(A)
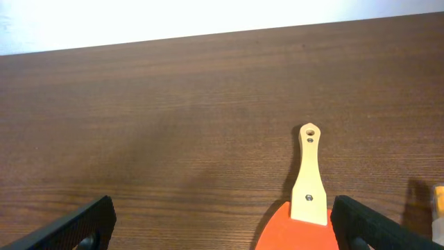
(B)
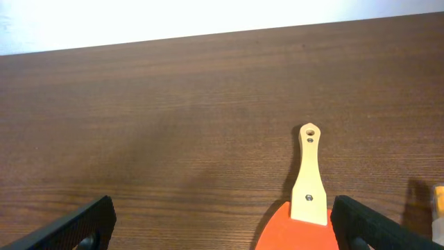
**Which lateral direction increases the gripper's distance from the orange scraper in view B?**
left

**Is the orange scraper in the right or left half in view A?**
right

